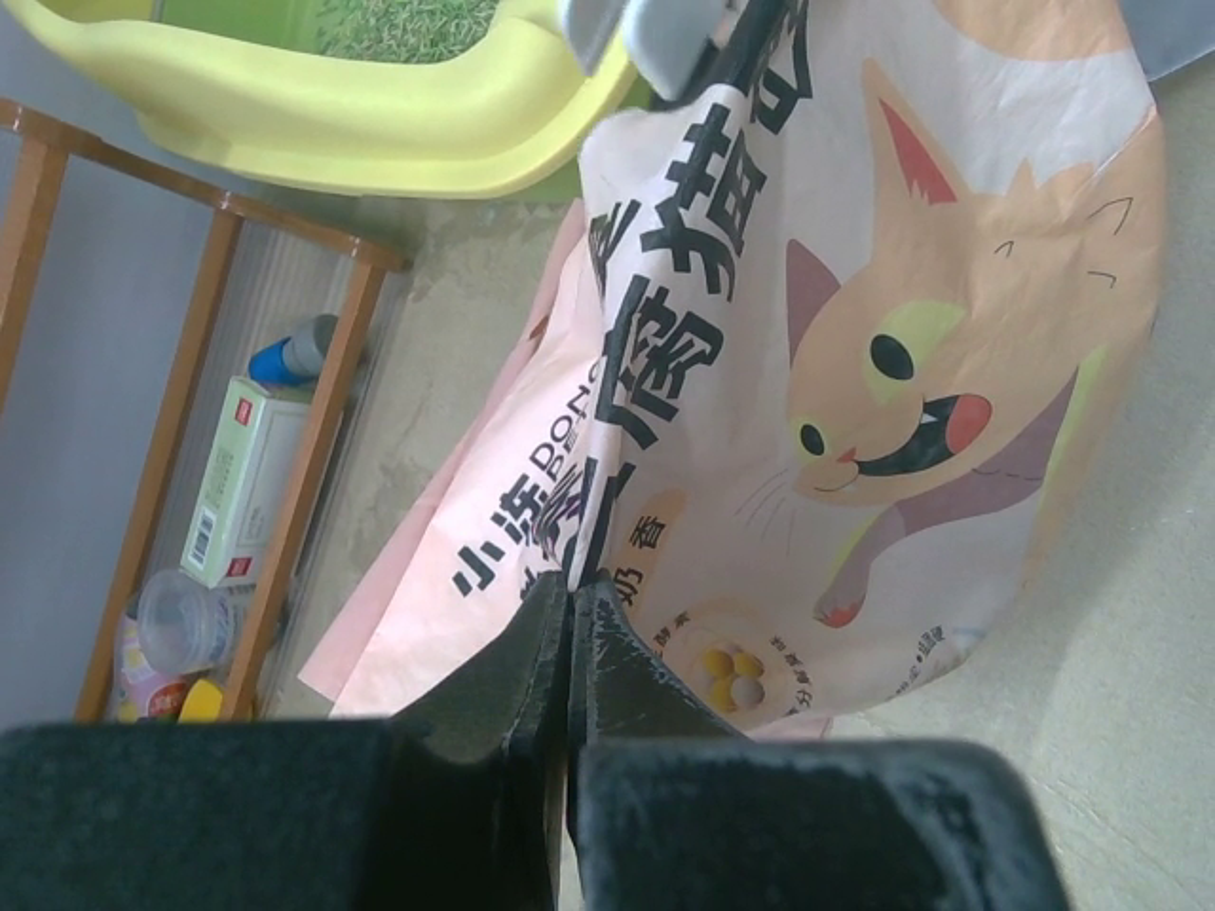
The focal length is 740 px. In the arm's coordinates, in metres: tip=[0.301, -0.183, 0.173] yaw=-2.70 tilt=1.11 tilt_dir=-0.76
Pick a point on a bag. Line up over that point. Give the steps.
Bag: at (811, 403)
Spot straight below the gripper: (831, 583)
Error right in the picture ≈ 0.037 m (measured parallel to the ground, though from here the point appears left of the landing spot)
Error up in the picture ≈ 0.039 m
Picture right, in the arm's axes = (cos(yaw), sin(yaw)) = (cos(-2.70), sin(-2.70)) = (-0.904, -0.427)
Picture up, in the arm's axes = (-sin(yaw), cos(yaw)) = (0.427, -0.904)
Move = error right × picture right + error up × picture up = 0.037 × (-0.904, -0.427) + 0.039 × (0.427, -0.904) = (-0.017, -0.051) m
Target = tip + move = (0.301, -0.183) + (-0.017, -0.051) = (0.284, -0.234) m
Length of the move = √((-0.017)² + (-0.051)²) = 0.054 m
Lined up to begin with (within 0.02 m)? 0.054 ≥ 0.02, so no
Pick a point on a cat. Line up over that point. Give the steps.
Cat: at (934, 365)
Spot straight below the gripper: (831, 583)
Error right in the picture ≈ 0.060 m
Error up in the picture ≈ 0.048 m
Picture right, in the arm's axes = (cos(yaw), sin(yaw)) = (cos(-2.70), sin(-2.70)) = (-0.904, -0.427)
Picture up, in the arm's axes = (-sin(yaw), cos(yaw)) = (0.427, -0.904)
Move = error right × picture right + error up × picture up = 0.060 × (-0.904, -0.427) + 0.048 × (0.427, -0.904) = (-0.034, -0.069) m
Target = tip + move = (0.301, -0.183) + (-0.034, -0.069) = (0.267, -0.252) m
Length of the move = √((-0.034)² + (-0.069)²) = 0.077 m
Lined up to begin with (within 0.02 m)? 0.077 ≥ 0.02, so no
